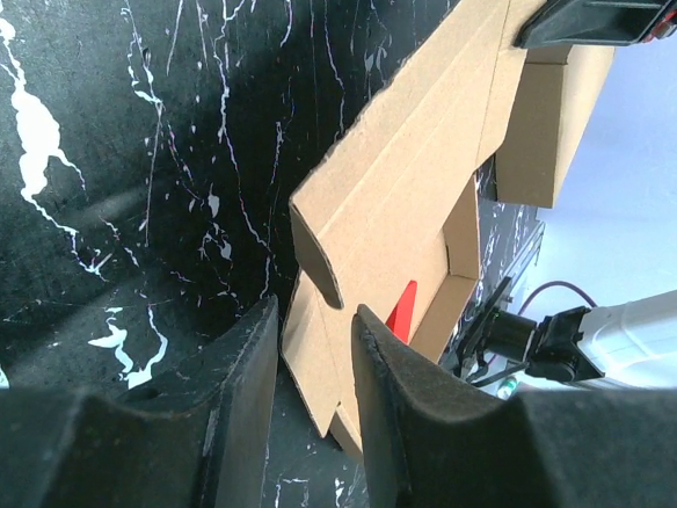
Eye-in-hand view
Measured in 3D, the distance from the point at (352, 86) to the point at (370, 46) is 25 millimetres.
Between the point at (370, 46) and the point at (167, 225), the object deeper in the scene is the point at (370, 46).
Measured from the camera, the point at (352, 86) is 237 millimetres away.
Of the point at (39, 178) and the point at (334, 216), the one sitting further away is the point at (334, 216).
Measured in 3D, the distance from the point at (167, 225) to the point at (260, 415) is 85 millimetres.
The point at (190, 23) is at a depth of 149 millimetres.
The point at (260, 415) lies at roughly 108 millimetres from the camera.
